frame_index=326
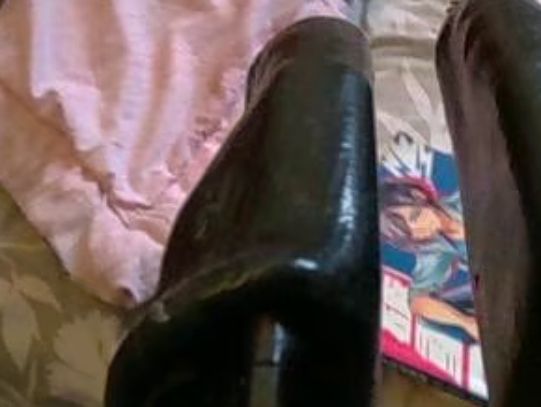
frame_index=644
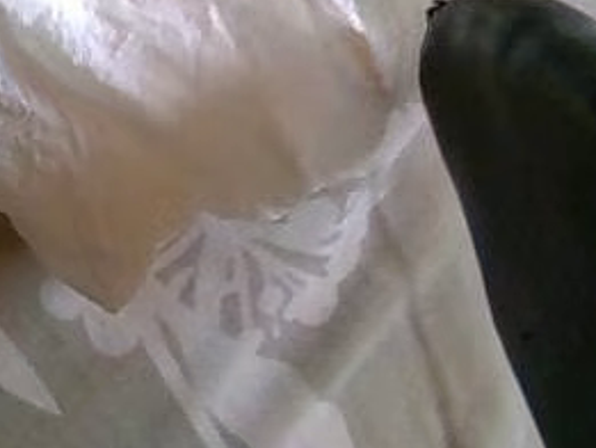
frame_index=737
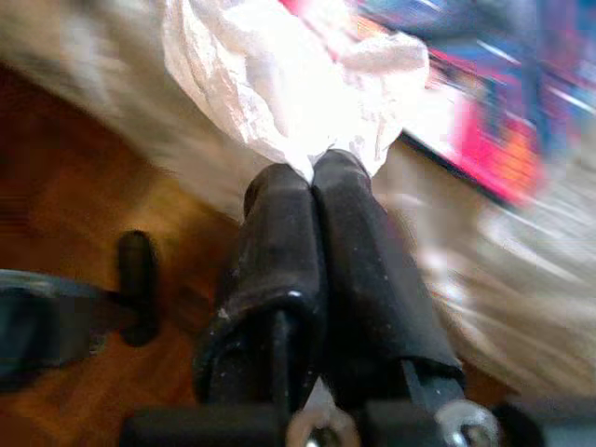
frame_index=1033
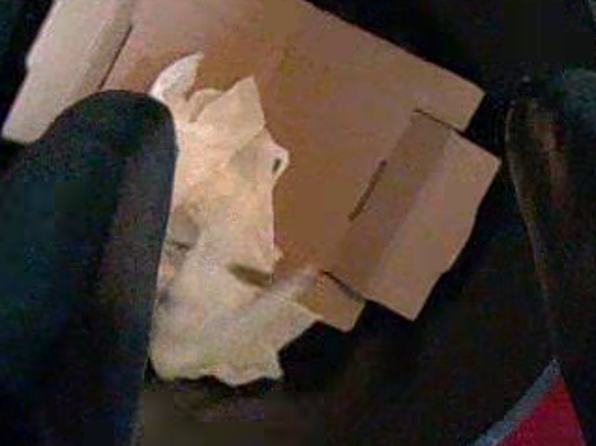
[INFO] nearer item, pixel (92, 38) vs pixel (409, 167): pixel (92, 38)
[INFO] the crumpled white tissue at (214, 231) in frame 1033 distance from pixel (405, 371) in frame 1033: 12cm
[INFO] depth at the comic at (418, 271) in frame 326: 43cm
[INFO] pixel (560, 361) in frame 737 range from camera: 26cm
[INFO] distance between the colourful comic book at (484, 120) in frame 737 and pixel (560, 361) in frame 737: 18cm
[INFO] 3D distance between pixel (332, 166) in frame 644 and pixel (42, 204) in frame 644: 4cm
